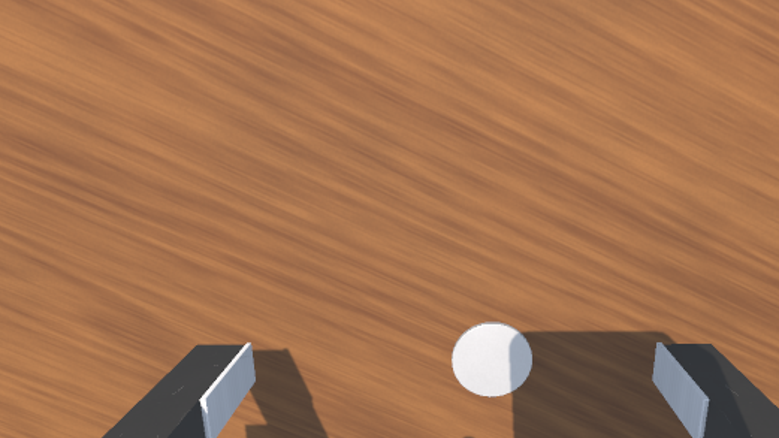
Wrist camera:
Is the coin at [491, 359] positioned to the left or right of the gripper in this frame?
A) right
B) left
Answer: A
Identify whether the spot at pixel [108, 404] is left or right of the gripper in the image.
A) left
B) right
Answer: A
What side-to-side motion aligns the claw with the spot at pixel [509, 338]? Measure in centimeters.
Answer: right: 1.7 cm
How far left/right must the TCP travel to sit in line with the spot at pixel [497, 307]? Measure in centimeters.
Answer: right: 1.3 cm
